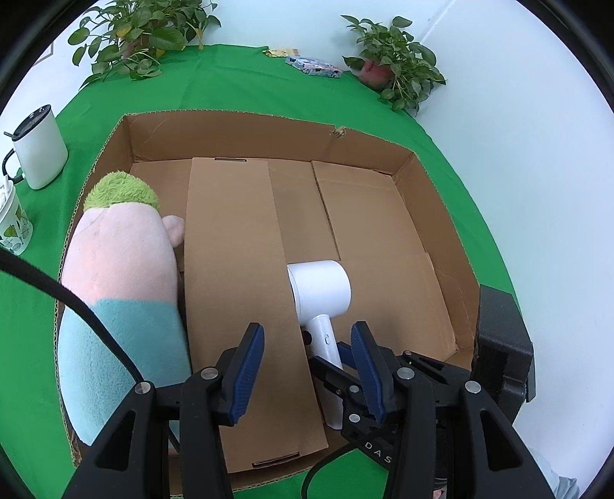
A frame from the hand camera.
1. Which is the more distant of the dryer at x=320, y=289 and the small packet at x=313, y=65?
The small packet
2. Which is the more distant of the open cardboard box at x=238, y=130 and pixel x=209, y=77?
Pixel x=209, y=77
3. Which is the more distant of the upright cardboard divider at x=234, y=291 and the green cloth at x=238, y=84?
The green cloth
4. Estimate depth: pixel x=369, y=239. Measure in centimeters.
32.0 cm
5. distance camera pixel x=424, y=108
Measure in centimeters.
72.3 cm
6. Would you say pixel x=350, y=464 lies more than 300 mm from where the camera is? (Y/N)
N
